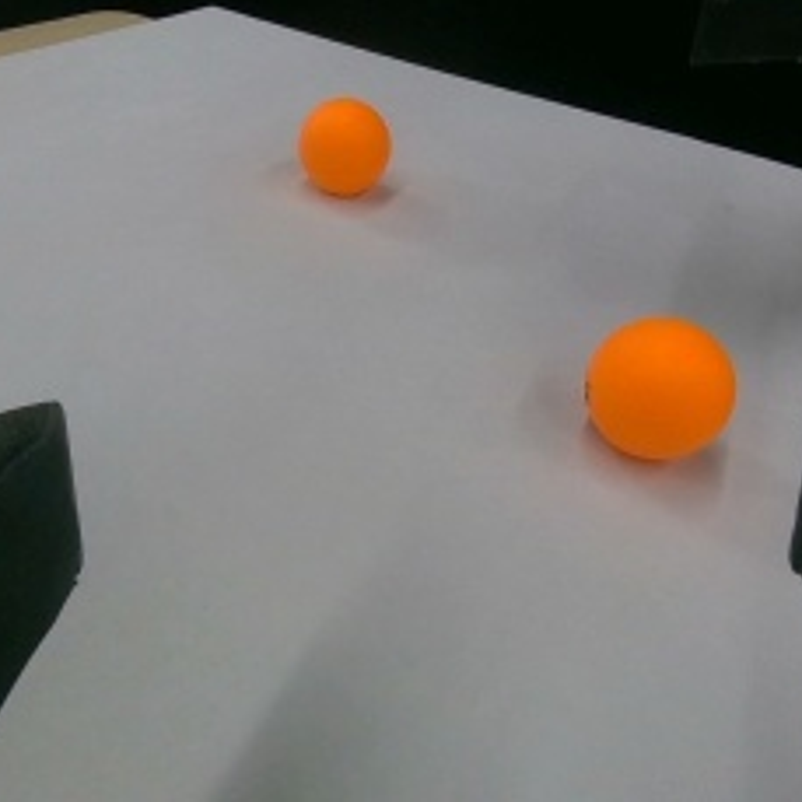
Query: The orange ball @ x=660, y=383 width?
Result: 3.8 cm.
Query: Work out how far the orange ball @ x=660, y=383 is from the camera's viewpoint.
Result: 20.0 cm.
